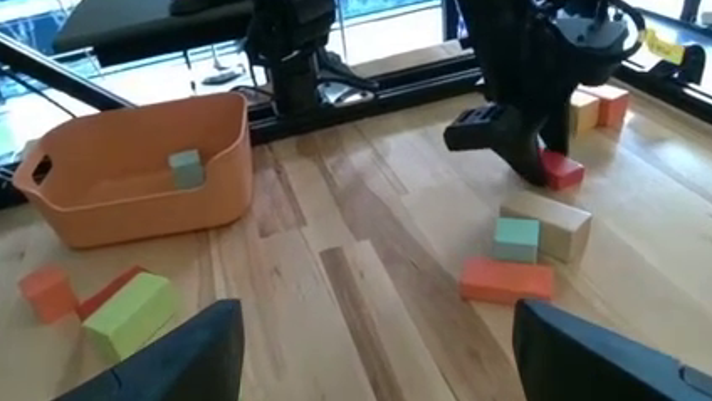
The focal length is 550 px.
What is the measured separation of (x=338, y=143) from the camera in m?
0.607

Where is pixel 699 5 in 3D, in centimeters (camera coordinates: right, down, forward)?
(184.8, -104.7, 305.6)

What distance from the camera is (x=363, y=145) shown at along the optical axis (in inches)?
23.60

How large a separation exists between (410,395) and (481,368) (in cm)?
4.8

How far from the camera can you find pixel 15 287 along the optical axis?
456mm

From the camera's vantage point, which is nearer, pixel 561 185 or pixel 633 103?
pixel 561 185

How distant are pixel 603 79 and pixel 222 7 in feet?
2.193

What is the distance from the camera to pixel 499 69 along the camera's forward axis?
0.444m

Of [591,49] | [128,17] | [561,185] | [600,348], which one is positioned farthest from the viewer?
[128,17]

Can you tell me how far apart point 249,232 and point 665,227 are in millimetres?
340

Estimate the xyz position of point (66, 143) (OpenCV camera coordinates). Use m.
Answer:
(-0.290, -0.057, 0.534)

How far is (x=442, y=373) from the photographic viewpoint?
13.27 inches

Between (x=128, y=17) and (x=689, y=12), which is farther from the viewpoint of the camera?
(x=689, y=12)

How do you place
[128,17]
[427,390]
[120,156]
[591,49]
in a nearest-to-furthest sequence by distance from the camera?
[427,390], [591,49], [120,156], [128,17]

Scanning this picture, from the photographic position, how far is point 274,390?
339mm

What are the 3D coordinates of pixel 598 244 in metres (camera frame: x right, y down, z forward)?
(0.185, 0.034, 0.422)

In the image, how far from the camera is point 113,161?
565mm

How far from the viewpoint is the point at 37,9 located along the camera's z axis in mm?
2701

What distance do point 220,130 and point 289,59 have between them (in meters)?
0.109

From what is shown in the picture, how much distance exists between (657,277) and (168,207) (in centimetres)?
38.6

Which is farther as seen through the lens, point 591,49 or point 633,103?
point 633,103

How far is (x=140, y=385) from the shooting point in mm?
68

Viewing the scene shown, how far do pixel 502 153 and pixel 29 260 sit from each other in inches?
16.97
